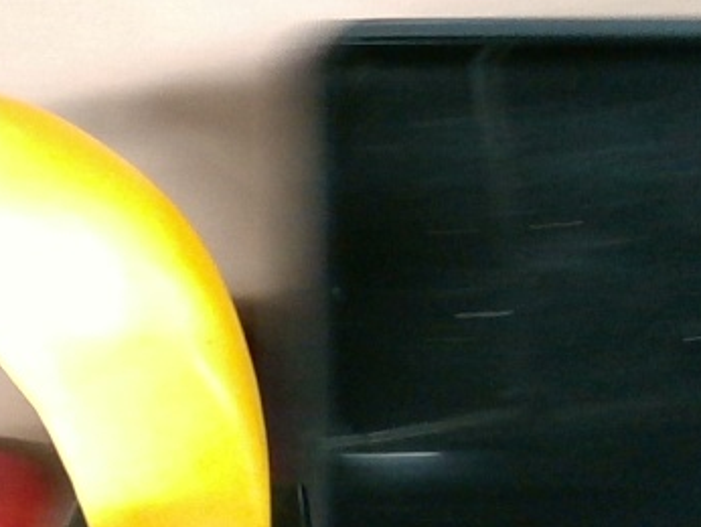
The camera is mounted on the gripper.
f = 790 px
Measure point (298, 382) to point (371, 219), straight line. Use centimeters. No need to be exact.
7 cm

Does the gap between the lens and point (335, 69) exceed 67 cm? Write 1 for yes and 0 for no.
0

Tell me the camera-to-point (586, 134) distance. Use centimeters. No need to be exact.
30 cm

